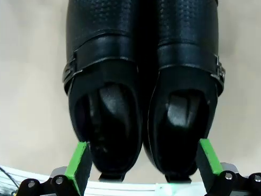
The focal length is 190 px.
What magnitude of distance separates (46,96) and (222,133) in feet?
0.889

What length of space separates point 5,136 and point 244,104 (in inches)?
15.51

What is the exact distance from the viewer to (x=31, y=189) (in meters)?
0.090

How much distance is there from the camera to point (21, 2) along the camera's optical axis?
0.205m

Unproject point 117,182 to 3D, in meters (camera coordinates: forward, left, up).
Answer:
(0.179, 0.014, -0.083)

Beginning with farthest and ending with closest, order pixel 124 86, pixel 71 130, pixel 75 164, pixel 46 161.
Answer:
pixel 46 161, pixel 71 130, pixel 124 86, pixel 75 164

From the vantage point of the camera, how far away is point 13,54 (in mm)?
231

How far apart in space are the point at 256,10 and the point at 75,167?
0.279 meters

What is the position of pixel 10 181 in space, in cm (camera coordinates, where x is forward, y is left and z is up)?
(52.1, 41.1, -28.2)

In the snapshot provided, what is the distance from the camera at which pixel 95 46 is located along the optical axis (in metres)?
0.150

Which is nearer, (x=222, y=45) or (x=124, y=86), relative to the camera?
(x=124, y=86)

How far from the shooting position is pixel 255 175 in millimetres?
85

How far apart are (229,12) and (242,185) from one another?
0.695 ft

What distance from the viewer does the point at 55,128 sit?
271mm

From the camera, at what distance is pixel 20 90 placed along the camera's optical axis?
0.250m

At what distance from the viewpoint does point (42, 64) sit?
0.777 ft

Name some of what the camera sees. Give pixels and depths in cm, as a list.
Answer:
- shoes (143, 57): 16.0 cm

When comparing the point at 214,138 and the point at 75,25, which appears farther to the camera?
the point at 214,138
